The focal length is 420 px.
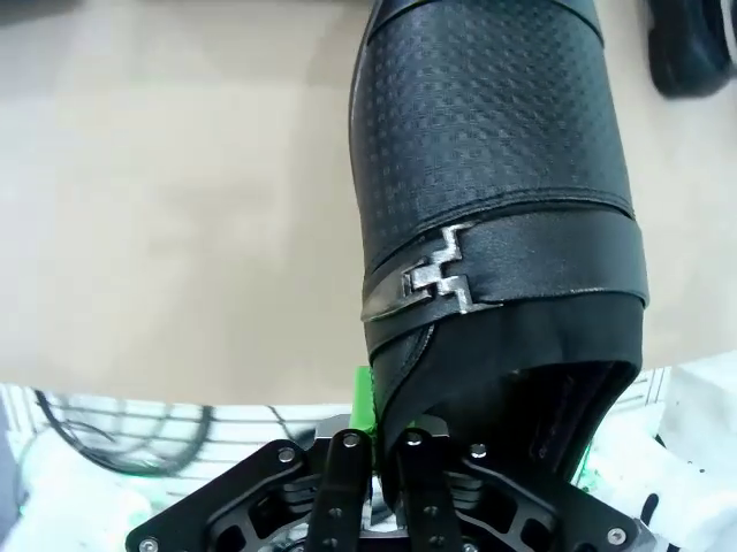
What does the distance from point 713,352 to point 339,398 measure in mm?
513

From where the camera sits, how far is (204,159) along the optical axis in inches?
10.61

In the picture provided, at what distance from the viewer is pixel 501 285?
9.1cm

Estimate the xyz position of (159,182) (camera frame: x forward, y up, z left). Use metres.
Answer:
(0.266, 0.070, 0.148)

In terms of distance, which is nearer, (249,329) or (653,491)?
(249,329)

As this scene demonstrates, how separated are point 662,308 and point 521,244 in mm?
418

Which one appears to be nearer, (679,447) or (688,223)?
(688,223)

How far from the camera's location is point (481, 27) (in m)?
0.096

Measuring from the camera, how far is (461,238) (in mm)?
96

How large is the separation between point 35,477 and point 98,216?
1.345 ft

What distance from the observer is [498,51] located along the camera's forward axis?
0.314 feet

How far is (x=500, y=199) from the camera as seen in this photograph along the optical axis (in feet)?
0.308

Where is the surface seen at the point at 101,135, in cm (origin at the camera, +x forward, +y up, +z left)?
(24.9, 10.7, 19.5)

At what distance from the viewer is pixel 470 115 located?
0.320 ft

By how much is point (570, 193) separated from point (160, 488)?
560 mm

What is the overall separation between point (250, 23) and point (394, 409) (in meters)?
0.282

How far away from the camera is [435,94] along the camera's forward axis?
0.101 meters

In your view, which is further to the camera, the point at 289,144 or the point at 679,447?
the point at 679,447

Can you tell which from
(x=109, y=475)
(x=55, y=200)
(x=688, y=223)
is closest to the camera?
(x=55, y=200)

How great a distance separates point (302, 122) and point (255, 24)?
8.5 cm

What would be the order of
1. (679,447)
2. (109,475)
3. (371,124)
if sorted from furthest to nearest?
(679,447)
(109,475)
(371,124)

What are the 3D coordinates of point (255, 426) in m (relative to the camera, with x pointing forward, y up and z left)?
(0.466, -0.174, 0.135)

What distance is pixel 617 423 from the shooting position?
0.571 metres
